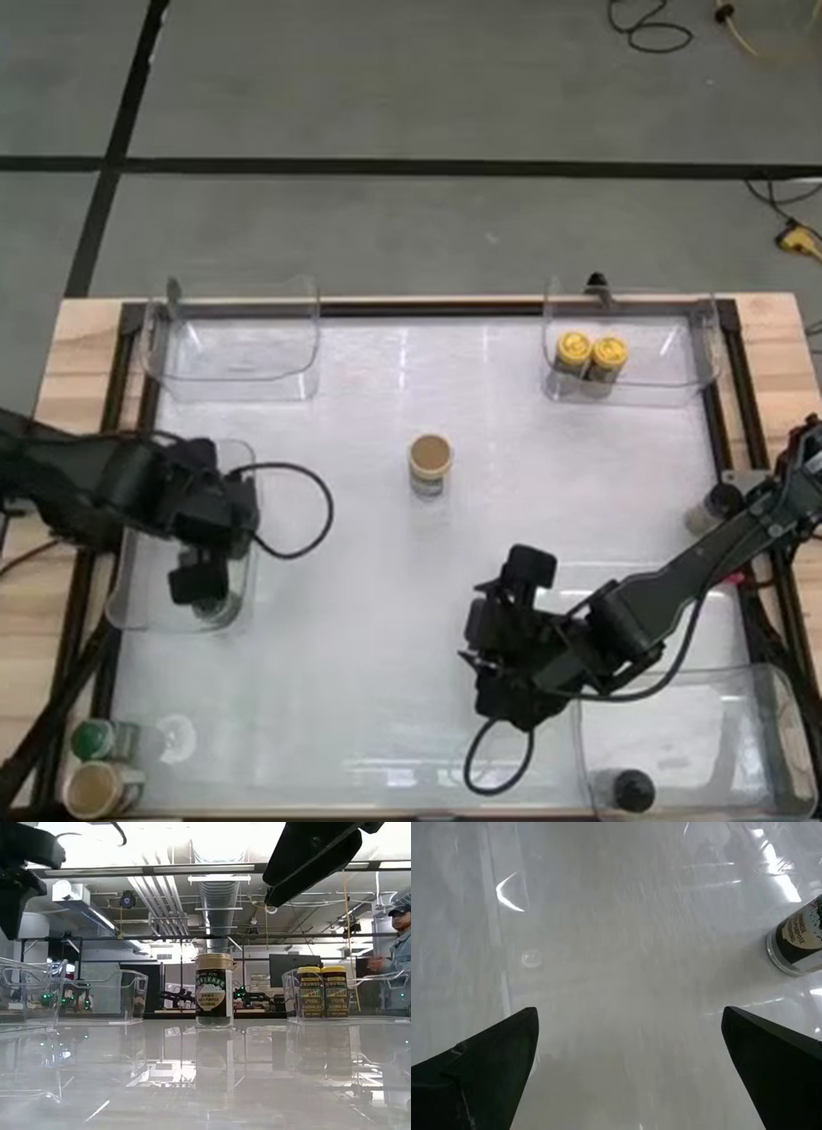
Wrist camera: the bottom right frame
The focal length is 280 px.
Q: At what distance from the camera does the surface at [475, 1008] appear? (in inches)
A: roughly 8.3 inches
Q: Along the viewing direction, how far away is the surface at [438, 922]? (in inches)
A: roughly 9.0 inches
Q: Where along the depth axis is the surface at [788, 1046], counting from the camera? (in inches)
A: roughly 3.0 inches
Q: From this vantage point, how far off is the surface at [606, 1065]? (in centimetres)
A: roughly 21.8 centimetres
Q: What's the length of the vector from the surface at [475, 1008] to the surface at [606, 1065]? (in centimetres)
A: roughly 11.0 centimetres
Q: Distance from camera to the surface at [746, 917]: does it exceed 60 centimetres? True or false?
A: false
